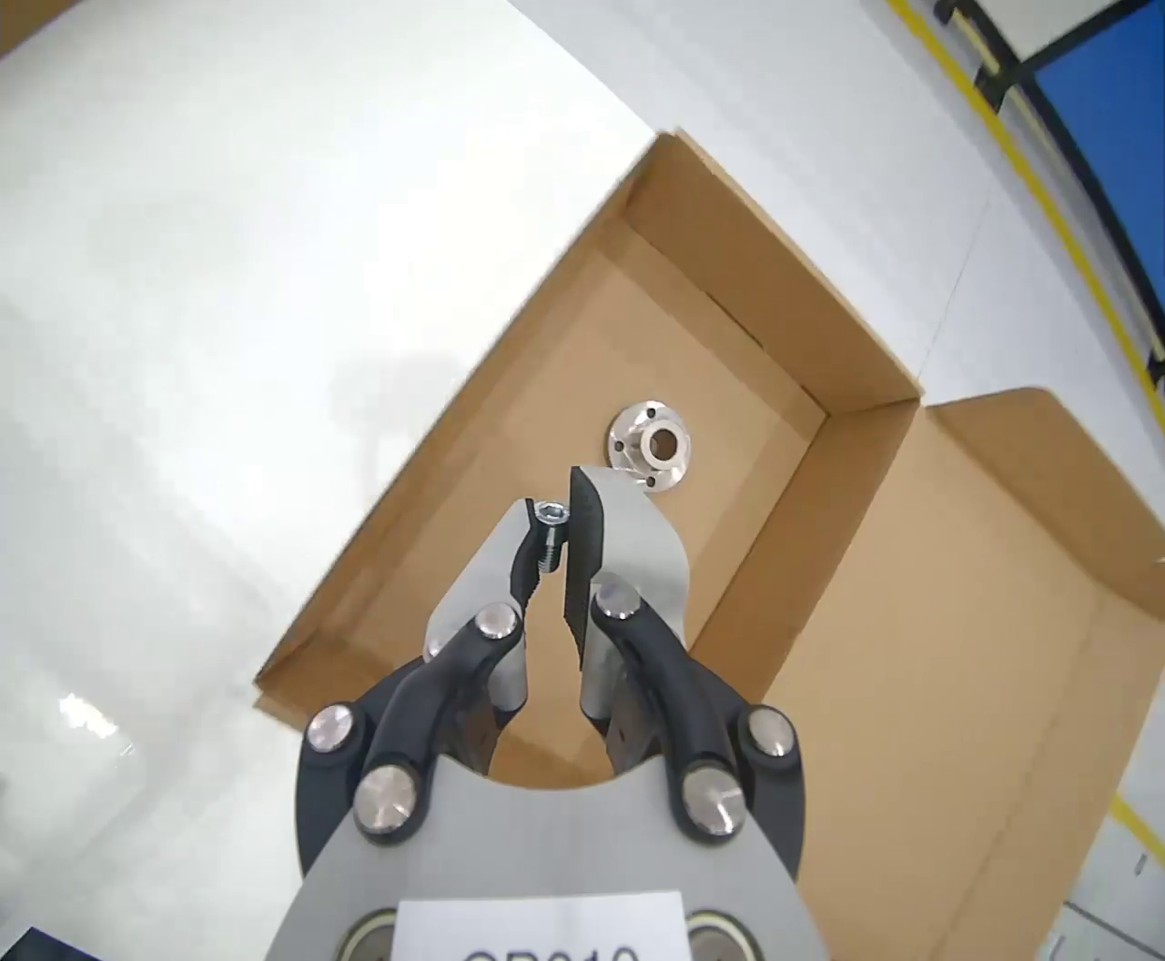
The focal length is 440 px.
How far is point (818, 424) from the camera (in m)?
0.296
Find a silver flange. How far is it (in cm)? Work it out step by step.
Pixel: (650, 442)
Edges: (614, 419), (686, 469)
Apparent size = sqrt((686 - 614)^2 + (469 - 419)^2) = 88 px
Actual size: about 5.0 cm
Distance = focal length * actual size / apparent size = 440 * 5.0 / 88 = 25.0 cm
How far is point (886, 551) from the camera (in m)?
0.233
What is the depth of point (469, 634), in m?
0.081
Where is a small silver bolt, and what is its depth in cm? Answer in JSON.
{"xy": [551, 537], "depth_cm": 11.4}
